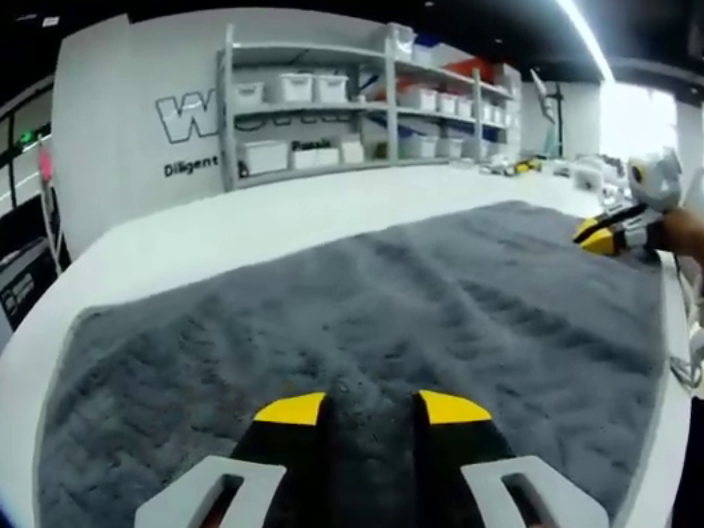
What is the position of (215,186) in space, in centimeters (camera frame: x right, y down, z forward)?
(-129.4, -73.5, 237.3)

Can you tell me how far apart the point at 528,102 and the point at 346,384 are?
6.20 meters

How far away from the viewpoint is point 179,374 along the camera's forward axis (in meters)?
0.14

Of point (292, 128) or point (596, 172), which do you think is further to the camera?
point (292, 128)

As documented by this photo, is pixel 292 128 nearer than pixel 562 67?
Yes

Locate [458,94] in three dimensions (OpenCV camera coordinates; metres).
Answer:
(1.515, -2.531, 3.412)

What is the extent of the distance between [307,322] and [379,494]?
0.12m

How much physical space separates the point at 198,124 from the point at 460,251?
2.69 meters

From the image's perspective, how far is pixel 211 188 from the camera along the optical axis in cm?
236.2

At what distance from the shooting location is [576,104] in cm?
358.3

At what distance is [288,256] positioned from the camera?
0.991ft

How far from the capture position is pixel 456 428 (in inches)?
3.03

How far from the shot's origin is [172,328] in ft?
0.60

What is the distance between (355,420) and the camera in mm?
112

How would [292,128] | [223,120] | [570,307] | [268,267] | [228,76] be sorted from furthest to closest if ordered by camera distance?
[292,128] → [223,120] → [228,76] → [268,267] → [570,307]

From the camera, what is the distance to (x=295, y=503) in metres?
0.05

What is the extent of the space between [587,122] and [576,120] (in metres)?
0.24

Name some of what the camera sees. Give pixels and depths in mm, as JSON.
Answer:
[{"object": "counter stand grey shelves", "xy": [326, 106], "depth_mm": 2059}, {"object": "white counter", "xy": [206, 239], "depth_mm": 410}, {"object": "grey towel", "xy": [406, 312], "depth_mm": 189}]
